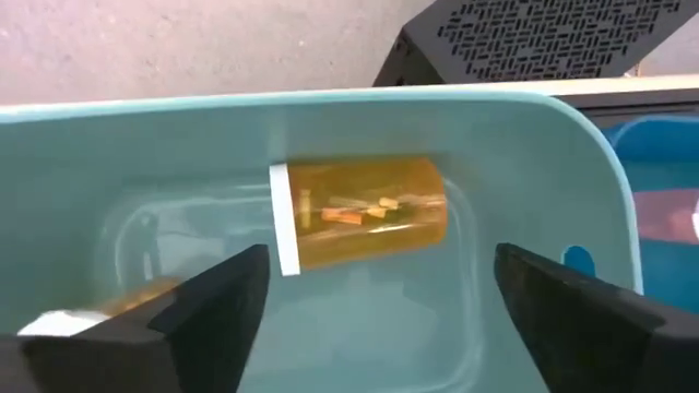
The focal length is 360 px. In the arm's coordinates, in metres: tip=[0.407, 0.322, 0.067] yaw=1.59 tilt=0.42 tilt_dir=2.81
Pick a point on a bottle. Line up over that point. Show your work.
Bottle: at (360, 207)
Where the gripper would land: (364, 250)
Offset right in the image ~ -0.002 m
Offset up in the image ~ 0.017 m
Image right, in the arm's axes = (cos(yaw), sin(yaw)) = (cos(1.59), sin(1.59)) = (-0.019, 1.000)
Image up, in the arm's axes = (-sin(yaw), cos(yaw)) = (-1.000, -0.019)
Move = offset right * image right + offset up * image up = -0.002 * (-0.019, 1.000) + 0.017 * (-1.000, -0.019) = (-0.017, -0.002) m
New position = tip + move = (0.407, 0.322) + (-0.017, -0.002) = (0.390, 0.320) m
Distance to move = sqrt((-0.017)**2 + (-0.002)**2) = 0.017 m
Lined up already (within 0.02 m)? 0.017 < 0.02, so yes
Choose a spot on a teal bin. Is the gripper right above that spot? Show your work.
Teal bin: at (134, 195)
Where the gripper would land: (364, 250)
Offset right in the image ~ -0.098 m
Offset up in the image ~ 0.022 m
Image right, in the arm's axes = (cos(yaw), sin(yaw)) = (cos(1.59), sin(1.59)) = (-0.019, 1.000)
Image up, in the arm's axes = (-sin(yaw), cos(yaw)) = (-1.000, -0.019)
Move = offset right * image right + offset up * image up = -0.098 * (-0.019, 1.000) + 0.022 * (-1.000, -0.019) = (-0.020, -0.098) m
New position = tip + move = (0.407, 0.322) + (-0.020, -0.098) = (0.387, 0.224) m
Distance to move = sqrt((-0.020)**2 + (-0.098)**2) = 0.100 m
Lined up (within 0.02 m)? 0.100 >= 0.02, so no
